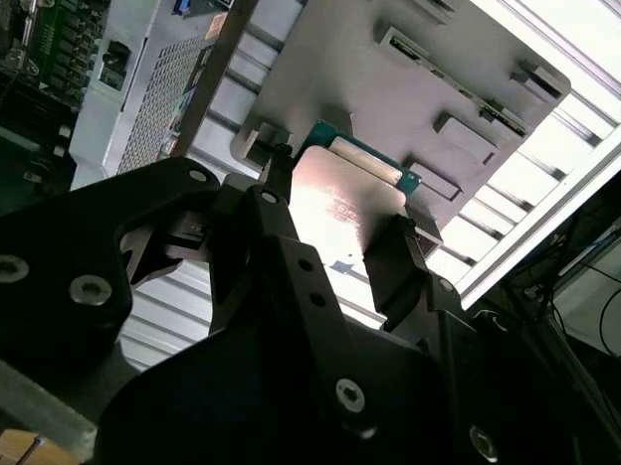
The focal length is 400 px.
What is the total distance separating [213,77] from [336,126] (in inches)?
4.20

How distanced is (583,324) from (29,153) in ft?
5.48

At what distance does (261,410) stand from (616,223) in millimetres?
1296

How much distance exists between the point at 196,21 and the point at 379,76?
156 mm

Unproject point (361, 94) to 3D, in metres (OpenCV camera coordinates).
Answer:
(0.043, -0.115, 0.329)

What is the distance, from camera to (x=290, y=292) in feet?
0.25

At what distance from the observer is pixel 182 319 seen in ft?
1.57

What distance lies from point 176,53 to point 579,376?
4.427 ft

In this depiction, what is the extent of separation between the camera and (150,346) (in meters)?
0.51

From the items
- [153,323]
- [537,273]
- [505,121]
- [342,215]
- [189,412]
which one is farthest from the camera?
[537,273]

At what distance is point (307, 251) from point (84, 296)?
0.04 m

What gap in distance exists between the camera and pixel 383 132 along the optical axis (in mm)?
344

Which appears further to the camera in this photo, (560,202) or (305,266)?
(560,202)

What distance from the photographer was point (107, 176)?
20.7 cm

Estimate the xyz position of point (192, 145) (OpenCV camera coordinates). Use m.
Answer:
(-0.109, -0.081, 0.363)

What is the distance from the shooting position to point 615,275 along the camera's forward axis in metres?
1.28

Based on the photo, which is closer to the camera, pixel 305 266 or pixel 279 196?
pixel 305 266

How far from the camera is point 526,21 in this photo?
300 mm

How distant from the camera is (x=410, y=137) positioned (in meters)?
0.35

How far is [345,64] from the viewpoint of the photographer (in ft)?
1.04

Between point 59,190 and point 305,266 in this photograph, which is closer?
point 305,266

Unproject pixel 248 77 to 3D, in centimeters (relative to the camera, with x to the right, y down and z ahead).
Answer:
(-5.2, -13.1, 32.9)

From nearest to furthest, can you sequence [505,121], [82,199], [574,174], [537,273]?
[82,199], [505,121], [574,174], [537,273]
